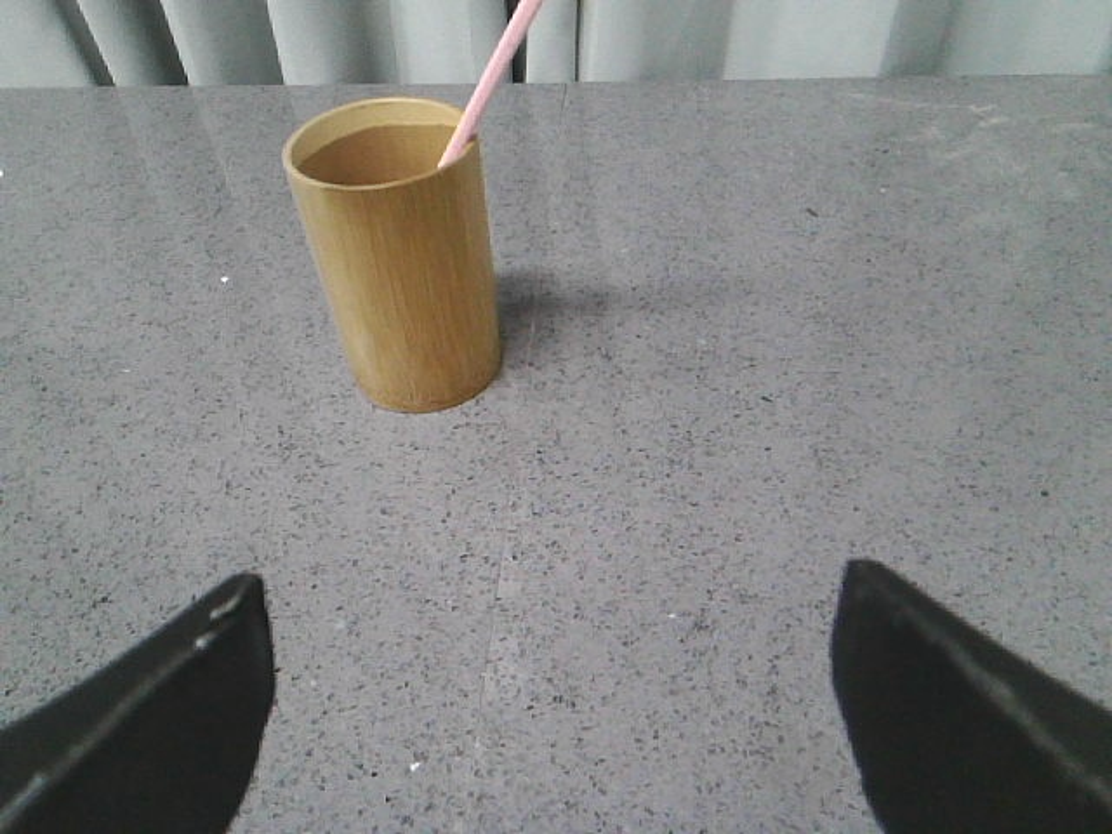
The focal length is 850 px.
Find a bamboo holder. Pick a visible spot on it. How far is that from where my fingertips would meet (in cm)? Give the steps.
Where the fingertips would meet: pixel (572, 631), depth ≈ 11.7 cm
Bamboo holder: pixel (395, 226), depth ≈ 34.9 cm
Ahead = object depth - fingertip depth = 34.9 - 11.7 = 23.2 cm
Right of the fingertips ≈ -6.6 cm
Down from the fingertips ≈ -10.1 cm
Total distance = sqrt(ahead^2 + right^2 + down^2) = sqrt(23.2^2 + (-6.6)^2 + (-10.1)^2) = 26.1 cm
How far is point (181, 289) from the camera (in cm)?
51.3
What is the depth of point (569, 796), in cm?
29.4
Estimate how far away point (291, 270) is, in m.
0.523
